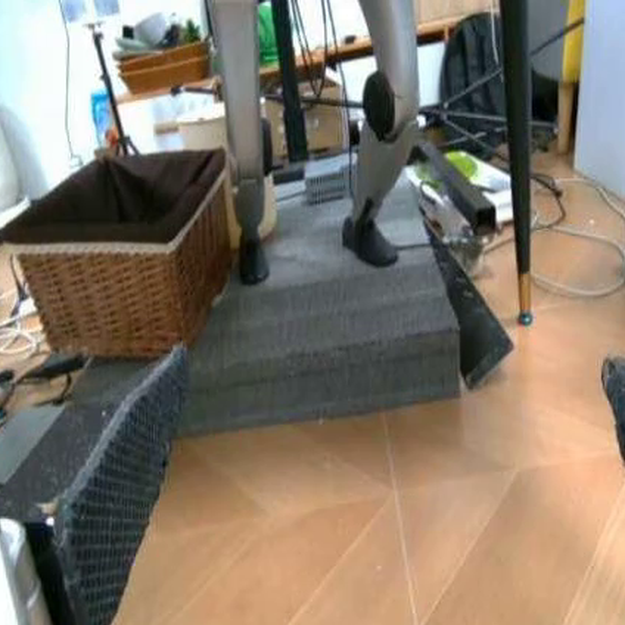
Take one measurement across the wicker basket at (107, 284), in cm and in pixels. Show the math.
Real size ≈ 42.9 cm
Edge pixels: (39, 309), (228, 242)
Size in the image = √((228 - 39)² + (309 - 242)²) = 201 px
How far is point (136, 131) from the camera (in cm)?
217.4
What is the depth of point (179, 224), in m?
0.896
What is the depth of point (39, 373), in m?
1.227
